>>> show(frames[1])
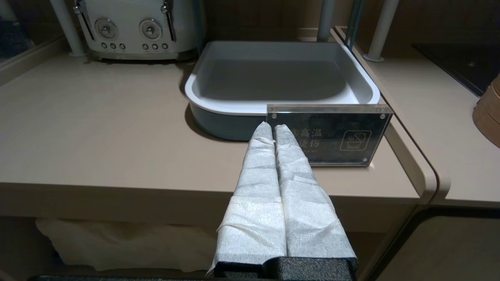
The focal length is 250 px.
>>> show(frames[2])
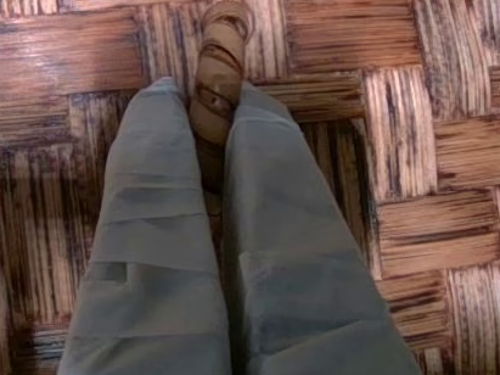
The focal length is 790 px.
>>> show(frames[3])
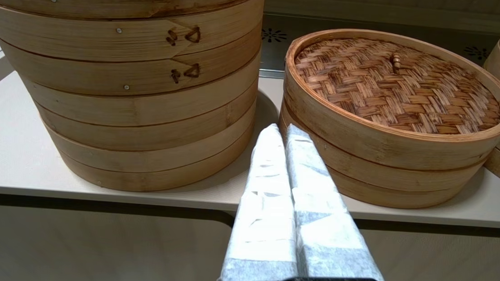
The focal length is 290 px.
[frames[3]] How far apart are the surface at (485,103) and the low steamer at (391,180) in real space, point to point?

~15.5 cm

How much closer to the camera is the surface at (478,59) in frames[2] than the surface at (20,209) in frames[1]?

19.6 cm

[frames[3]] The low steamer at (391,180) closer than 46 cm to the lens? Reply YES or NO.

YES

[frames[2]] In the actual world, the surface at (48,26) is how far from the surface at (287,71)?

~5.2 cm

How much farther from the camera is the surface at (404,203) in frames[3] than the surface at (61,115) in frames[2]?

15.2 cm

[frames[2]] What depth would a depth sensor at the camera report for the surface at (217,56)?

~16.2 cm

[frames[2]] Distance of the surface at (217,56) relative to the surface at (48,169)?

~4.2 cm

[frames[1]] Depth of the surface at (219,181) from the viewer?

~33.9 cm

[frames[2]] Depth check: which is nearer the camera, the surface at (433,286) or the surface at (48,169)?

the surface at (48,169)

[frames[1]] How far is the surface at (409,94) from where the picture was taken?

~50.6 cm

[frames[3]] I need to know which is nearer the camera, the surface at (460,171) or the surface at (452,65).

the surface at (460,171)

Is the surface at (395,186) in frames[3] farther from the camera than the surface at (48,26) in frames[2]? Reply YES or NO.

YES

